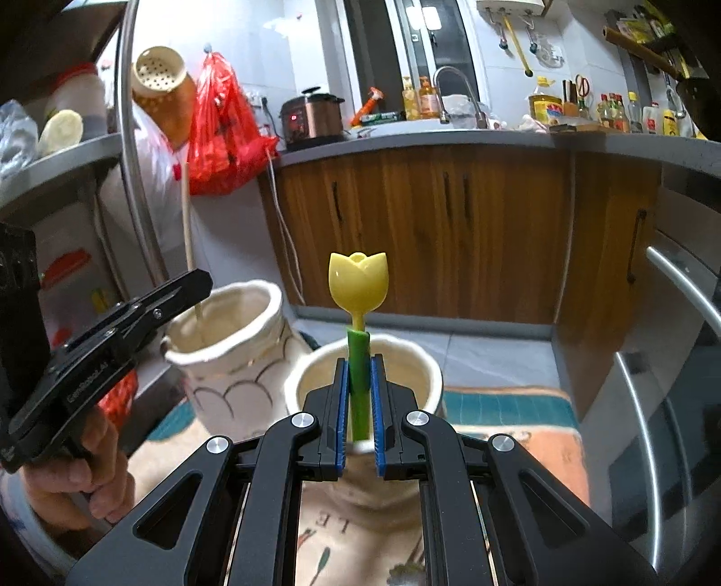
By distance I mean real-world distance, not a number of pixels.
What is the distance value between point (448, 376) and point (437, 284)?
346mm

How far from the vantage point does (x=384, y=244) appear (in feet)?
3.355

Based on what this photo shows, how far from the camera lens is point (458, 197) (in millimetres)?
834

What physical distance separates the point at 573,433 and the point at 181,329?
329 millimetres

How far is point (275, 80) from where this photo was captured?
1035mm

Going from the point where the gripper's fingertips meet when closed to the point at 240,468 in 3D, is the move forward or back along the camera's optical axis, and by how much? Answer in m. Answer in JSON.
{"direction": "back", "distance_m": 0.066}

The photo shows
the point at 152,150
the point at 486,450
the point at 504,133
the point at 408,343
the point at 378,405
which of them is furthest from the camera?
the point at 504,133

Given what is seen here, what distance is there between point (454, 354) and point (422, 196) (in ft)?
1.985

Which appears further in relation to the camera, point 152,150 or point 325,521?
point 152,150

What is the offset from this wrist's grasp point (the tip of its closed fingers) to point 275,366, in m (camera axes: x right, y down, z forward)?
(-0.047, 0.000, 0.013)

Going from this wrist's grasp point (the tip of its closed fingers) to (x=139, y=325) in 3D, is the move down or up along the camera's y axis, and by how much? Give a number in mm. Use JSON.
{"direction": "up", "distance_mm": 24}

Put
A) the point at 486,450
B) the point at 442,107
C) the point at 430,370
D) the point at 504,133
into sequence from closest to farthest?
1. the point at 486,450
2. the point at 430,370
3. the point at 504,133
4. the point at 442,107

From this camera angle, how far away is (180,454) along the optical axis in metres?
0.212

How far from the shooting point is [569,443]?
6.64 inches

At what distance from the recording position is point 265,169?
0.916 m

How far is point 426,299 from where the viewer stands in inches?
42.41

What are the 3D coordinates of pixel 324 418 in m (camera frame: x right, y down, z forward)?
(-0.012, 0.039, 0.084)

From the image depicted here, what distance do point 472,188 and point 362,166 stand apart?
38.4 centimetres

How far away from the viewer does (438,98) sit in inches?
41.28

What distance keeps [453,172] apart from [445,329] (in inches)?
24.68

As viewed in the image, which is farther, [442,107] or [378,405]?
[442,107]

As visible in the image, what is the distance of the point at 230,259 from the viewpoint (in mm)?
1004

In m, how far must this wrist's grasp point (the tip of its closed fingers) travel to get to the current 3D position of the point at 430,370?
0.035

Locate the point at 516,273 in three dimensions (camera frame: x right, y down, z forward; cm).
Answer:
(55.5, -8.7, 88.1)

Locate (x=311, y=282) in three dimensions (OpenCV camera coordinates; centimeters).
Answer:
(-22.3, -7.2, 125.2)

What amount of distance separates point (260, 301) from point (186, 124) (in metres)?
0.951

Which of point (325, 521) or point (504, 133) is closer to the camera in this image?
point (325, 521)
